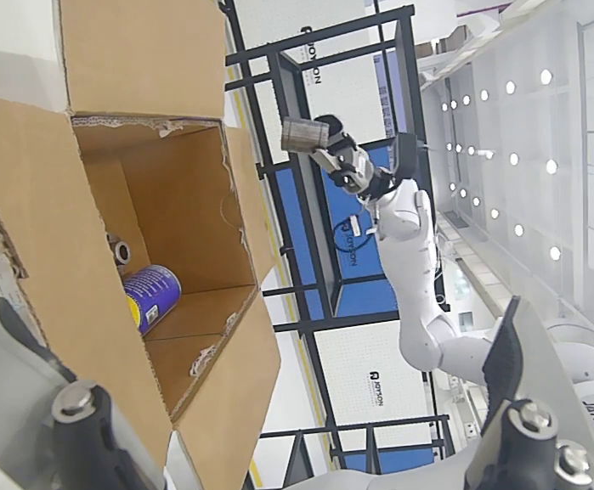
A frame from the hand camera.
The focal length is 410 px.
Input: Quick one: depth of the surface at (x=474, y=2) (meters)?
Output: 4.684 meters
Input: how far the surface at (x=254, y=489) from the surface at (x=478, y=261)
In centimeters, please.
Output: 525.9 centimeters
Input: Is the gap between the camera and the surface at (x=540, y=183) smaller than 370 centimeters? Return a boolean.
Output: false
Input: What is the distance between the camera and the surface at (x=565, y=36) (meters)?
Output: 4.733 meters
